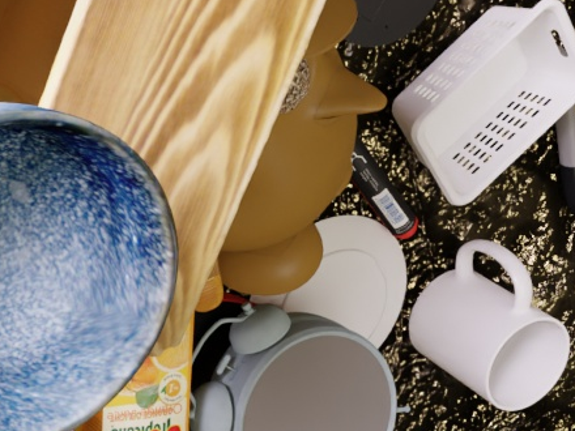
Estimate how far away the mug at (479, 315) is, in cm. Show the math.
Edges: (432, 280), (556, 383)
True size ~ 11.7 cm
Size in pixels = sqrt((556 - 432)**2 + (383 - 280)**2) = 161 px
Focal length ~ 1200 px
Distance from the camera = focal length * true size / size in pixels = 1200 * 11.7 / 161 = 87.2 cm
